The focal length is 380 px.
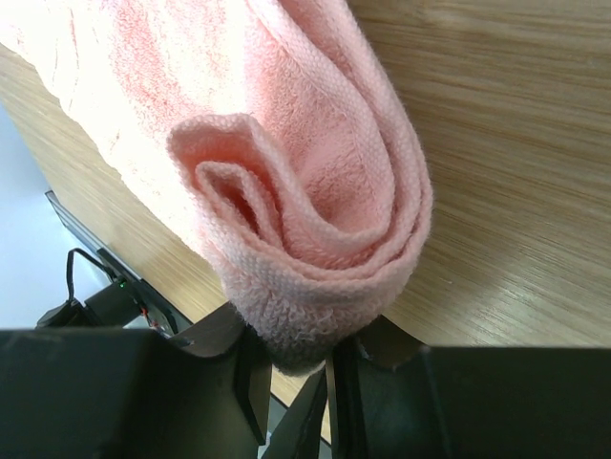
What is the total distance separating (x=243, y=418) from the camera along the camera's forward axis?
2.71 inches

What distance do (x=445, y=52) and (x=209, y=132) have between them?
0.063 m

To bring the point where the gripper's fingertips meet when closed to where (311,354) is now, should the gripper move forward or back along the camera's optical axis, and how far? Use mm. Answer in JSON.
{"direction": "back", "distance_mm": 59}

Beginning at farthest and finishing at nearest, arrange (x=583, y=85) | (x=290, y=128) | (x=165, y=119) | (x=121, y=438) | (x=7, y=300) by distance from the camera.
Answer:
(x=7, y=300), (x=165, y=119), (x=290, y=128), (x=583, y=85), (x=121, y=438)

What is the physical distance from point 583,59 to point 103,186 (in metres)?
0.417

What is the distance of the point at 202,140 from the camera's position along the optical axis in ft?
0.291

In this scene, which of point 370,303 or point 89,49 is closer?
point 370,303

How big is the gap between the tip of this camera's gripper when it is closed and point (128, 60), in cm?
11.2

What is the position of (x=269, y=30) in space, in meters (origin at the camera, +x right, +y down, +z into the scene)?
(-0.010, -0.053, 0.098)

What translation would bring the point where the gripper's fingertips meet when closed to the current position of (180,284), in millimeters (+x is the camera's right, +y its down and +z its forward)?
(-127, 39, 235)

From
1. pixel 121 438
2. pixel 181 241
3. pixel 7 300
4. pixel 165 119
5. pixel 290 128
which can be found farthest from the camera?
pixel 7 300

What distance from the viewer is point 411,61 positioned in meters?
0.102

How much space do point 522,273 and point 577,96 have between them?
0.053 meters

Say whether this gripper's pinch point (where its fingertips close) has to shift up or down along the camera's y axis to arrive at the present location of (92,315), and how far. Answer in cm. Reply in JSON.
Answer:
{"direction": "down", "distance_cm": 9.8}

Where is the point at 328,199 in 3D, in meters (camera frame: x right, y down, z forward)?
(0.006, -0.008, 0.101)

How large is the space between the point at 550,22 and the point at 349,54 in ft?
0.141

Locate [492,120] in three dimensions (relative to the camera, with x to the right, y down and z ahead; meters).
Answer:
(0.048, -0.028, 0.096)

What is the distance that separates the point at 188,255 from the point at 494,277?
25.5cm

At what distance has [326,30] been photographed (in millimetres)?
94

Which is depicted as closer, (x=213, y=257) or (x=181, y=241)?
(x=213, y=257)

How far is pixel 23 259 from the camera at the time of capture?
2.339 ft

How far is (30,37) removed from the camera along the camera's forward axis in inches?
8.99

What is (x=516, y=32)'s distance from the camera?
82 millimetres

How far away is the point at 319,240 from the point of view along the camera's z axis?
8.6cm

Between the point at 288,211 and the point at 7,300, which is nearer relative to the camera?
the point at 288,211

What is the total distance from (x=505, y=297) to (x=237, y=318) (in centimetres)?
8.7

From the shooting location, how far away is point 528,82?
0.281ft
